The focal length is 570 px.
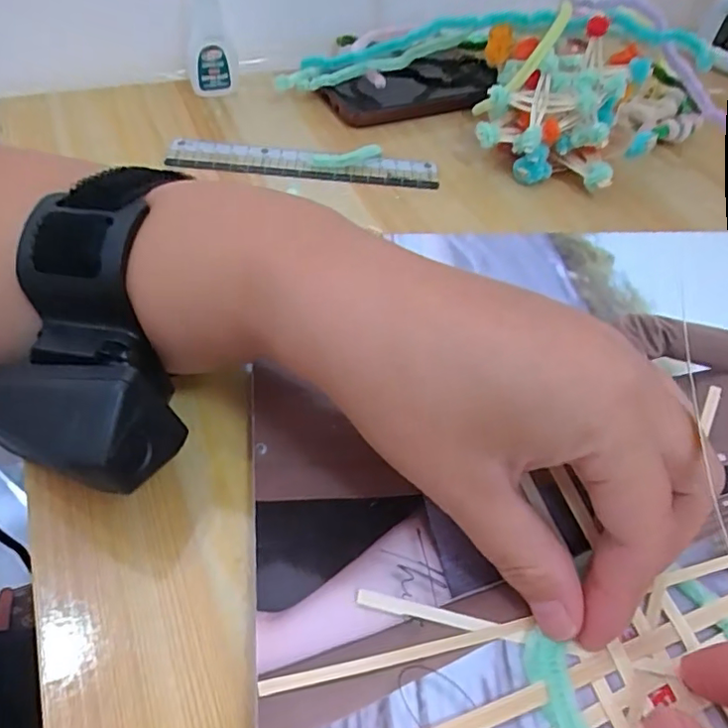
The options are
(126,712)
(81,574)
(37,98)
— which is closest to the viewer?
(126,712)

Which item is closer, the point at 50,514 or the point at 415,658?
the point at 415,658

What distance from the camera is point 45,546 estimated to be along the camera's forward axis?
18.2 cm

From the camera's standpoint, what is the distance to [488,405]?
0.468 feet

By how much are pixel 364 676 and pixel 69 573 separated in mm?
98

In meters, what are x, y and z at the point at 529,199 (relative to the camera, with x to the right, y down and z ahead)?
(0.099, -0.099, 0.342)

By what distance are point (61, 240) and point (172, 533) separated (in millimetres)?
99

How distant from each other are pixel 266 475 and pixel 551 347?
0.351ft

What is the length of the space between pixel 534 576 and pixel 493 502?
0.03 metres

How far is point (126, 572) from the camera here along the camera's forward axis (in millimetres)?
179

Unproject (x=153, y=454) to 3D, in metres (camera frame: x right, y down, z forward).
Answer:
(-0.063, 0.027, 0.167)

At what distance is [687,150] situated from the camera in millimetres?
391

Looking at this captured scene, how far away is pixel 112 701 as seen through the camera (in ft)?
0.51

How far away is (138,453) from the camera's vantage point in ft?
0.53

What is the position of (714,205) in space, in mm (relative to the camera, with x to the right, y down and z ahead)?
(227, -103, 371)

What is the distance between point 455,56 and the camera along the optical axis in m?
0.43

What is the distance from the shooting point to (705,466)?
158 mm

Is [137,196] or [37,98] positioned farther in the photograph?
[37,98]

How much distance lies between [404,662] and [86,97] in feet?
1.25

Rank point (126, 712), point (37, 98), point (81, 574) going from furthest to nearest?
point (37, 98)
point (81, 574)
point (126, 712)

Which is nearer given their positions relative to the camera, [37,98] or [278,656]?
[278,656]

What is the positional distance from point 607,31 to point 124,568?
0.38 meters

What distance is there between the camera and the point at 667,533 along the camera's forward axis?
0.15 meters
